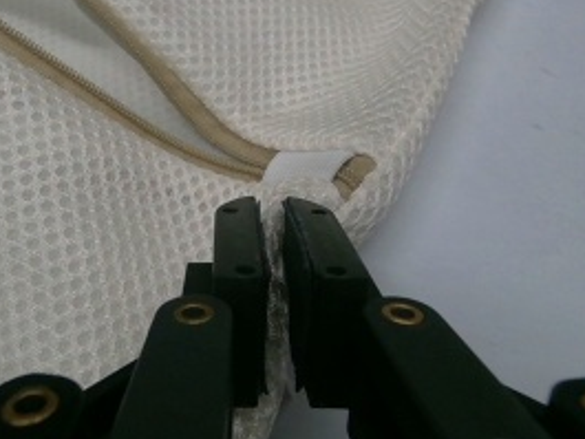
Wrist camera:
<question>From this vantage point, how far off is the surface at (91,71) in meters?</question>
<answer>About 0.155 m.</answer>
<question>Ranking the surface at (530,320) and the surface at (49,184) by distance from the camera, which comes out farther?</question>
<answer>It's the surface at (530,320).</answer>
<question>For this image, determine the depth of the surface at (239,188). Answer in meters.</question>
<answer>The surface at (239,188) sits about 0.123 m away.</answer>
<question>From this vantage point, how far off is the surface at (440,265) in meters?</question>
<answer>Approximately 0.142 m.</answer>
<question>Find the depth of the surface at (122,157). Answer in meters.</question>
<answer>About 0.123 m from the camera.</answer>
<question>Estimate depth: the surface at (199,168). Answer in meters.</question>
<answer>Roughly 0.128 m from the viewpoint.</answer>
